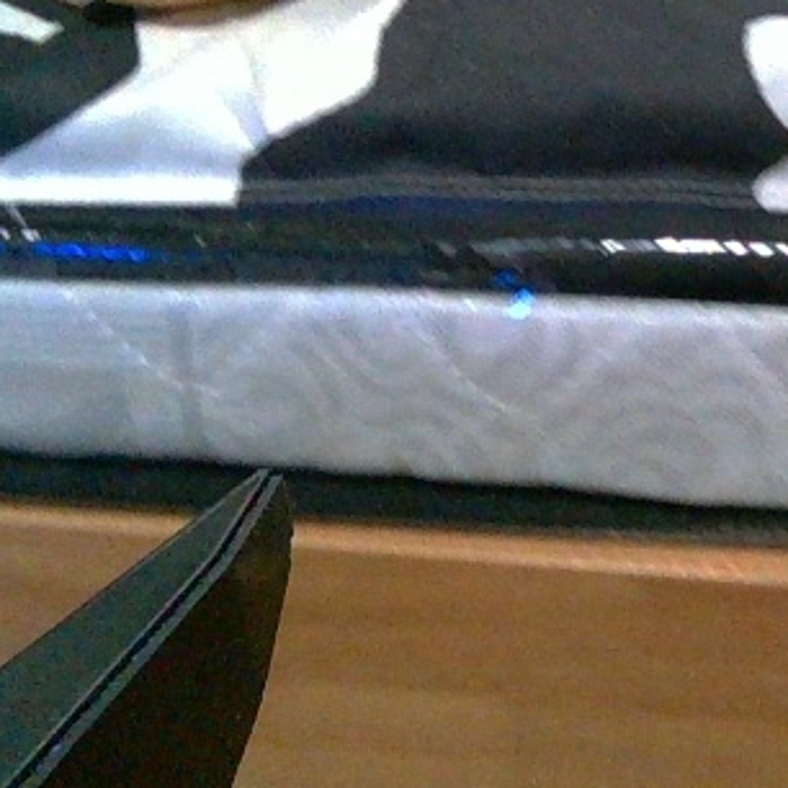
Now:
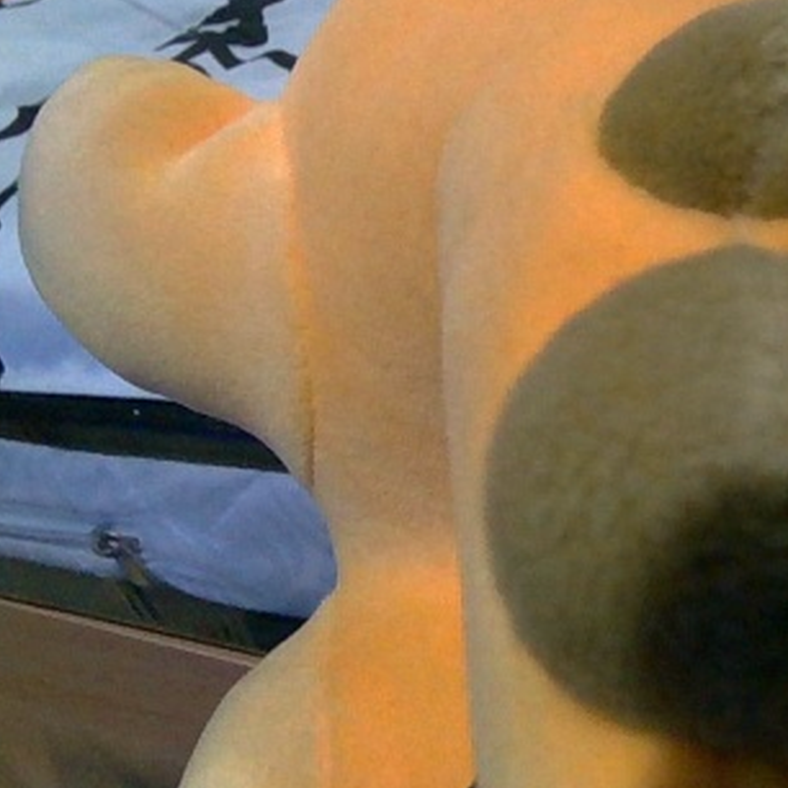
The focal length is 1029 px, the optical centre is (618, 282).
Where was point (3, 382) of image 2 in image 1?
out of view
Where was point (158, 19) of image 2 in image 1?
out of view
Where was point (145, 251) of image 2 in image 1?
out of view
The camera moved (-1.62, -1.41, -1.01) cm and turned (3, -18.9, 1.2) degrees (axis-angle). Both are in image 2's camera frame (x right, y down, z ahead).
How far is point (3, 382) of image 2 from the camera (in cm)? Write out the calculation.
Same point in image 1: out of view, so can't triangulate
Depth ≈ 31.2 cm
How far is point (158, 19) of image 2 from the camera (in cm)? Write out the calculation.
Same point in image 1: out of view, so can't triangulate
Depth ≈ 56.6 cm
